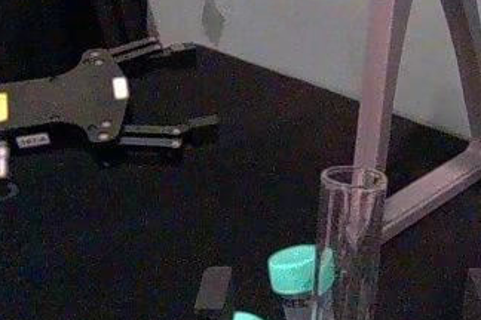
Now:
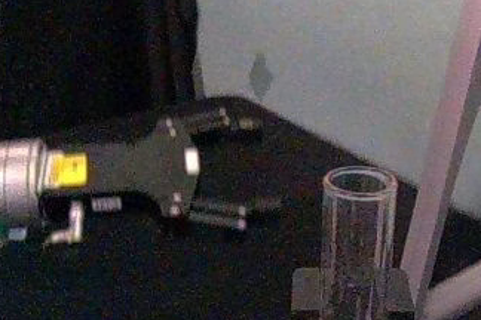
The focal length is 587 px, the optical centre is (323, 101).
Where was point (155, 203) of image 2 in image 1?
[82, 132]
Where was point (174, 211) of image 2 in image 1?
[103, 137]
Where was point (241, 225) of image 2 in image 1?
[175, 145]
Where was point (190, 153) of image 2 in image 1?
[119, 81]
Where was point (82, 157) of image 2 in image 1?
[2, 95]
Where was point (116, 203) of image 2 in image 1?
[43, 138]
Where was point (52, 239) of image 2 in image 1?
out of view
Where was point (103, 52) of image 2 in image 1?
[47, 15]
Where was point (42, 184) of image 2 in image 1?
out of view
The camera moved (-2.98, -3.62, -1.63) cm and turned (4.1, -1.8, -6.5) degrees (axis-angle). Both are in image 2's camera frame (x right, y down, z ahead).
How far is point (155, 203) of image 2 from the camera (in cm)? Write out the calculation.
In image 1: (82, 132)
Lens distortion: small
Corrected for the turn = (82, 132) rotated by (-4.1, 1.8, 6.5) degrees = (98, 147)
Shift in x = 98 - 155 = -57 px
Pixels from centre = 98 - 323 = -225 px
Depth = (focal length * move right - pixels from centre * move ahead) / shift = (587 * (-2.98) - (-225) * (-1.63)) / (-57) = (-1749.26 - 366.75) / (-57) = -2116.01 / (-57) = 37.1 cm
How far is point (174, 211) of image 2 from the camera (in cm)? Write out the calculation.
In image 1: (103, 137)
Lens distortion: small
Corrected for the turn = (103, 137) rotated by (-4.1, 1.8, 6.5) degrees = (118, 155)
Shift in x = 118 - 174 = -56 px
Pixels from centre = 118 - 323 = -205 px
Depth = (focal length * move right - pixels from centre * move ahead) / shift = (587 * (-2.98) - (-205) * (-1.63)) / (-56) = (-1749.26 - 334.15) / (-56) = -2083.41 / (-56) = 37.2 cm
